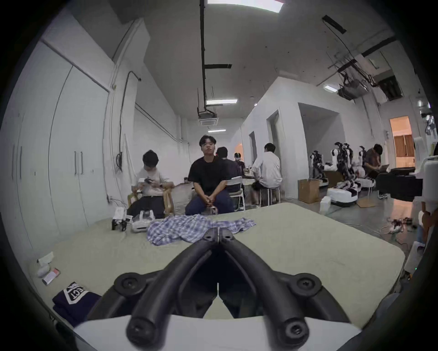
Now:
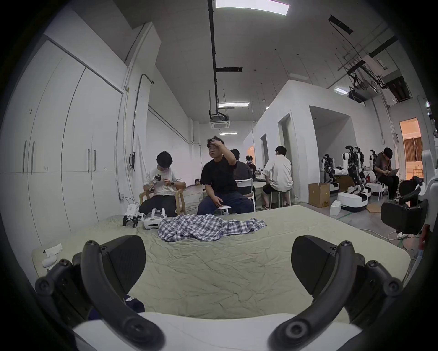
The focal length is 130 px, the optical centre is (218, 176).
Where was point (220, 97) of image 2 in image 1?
[208, 94]
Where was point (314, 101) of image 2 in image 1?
[303, 98]
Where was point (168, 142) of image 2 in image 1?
[156, 141]
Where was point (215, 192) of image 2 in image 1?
[204, 191]
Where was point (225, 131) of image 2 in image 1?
[213, 129]
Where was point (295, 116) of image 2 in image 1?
[284, 113]
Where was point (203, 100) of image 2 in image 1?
[191, 97]
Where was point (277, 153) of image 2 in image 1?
[266, 150]
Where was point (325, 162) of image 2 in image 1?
[314, 158]
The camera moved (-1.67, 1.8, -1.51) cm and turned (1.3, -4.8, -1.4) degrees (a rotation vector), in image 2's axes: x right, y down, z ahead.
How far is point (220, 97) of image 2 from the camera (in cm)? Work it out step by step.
Match in image 1: (208, 94)
Lens distortion: too large to triangulate
Depth ≈ 671.3 cm
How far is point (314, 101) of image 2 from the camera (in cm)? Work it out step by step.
Match in image 1: (303, 98)
Lens distortion: too large to triangulate
Depth ≈ 237.1 cm
